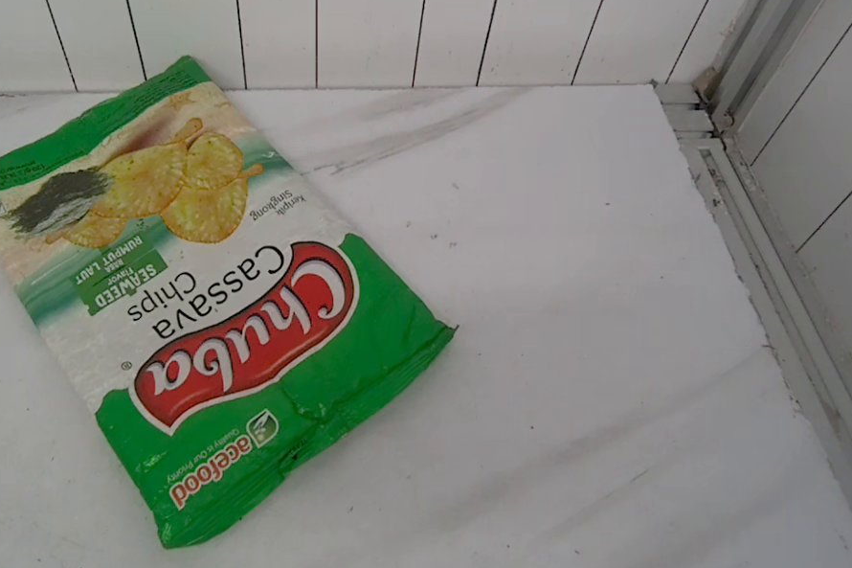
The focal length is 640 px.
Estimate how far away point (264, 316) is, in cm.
35.8
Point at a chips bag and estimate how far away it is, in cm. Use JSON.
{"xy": [200, 300], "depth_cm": 36.9}
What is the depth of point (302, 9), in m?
0.458
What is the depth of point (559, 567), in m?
0.300
